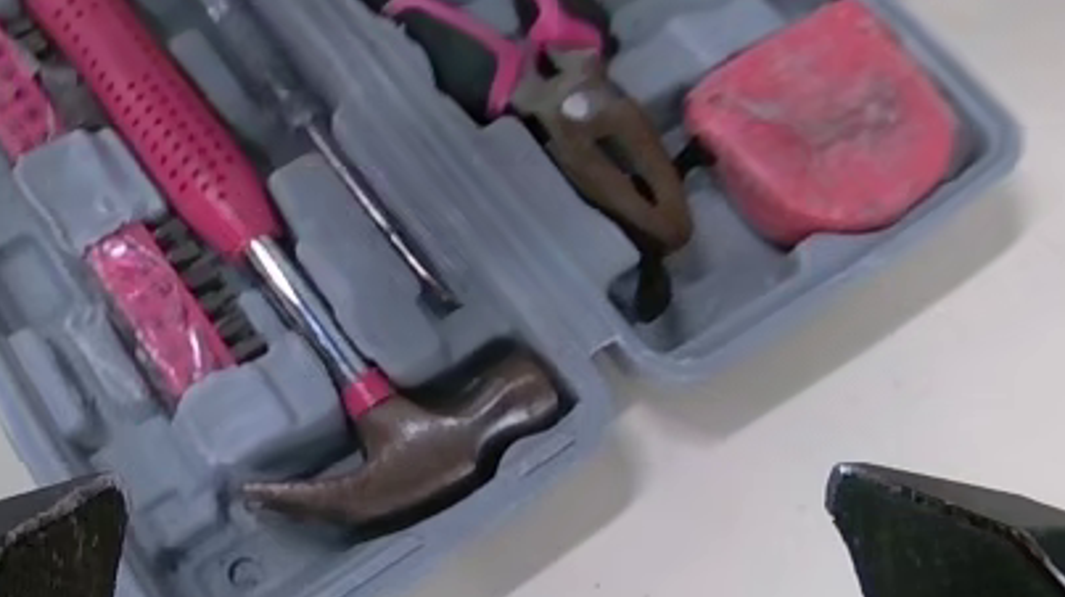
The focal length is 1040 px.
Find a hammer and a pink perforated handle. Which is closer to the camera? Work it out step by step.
Hammer: at (426, 453), depth: about 23.3 cm
Pink perforated handle: at (80, 3), depth: about 27.3 cm
Compare the depths: 23.3 < 27.3
Closer: hammer
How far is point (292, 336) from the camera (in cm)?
24.7
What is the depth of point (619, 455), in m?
0.246
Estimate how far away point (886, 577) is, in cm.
9.3
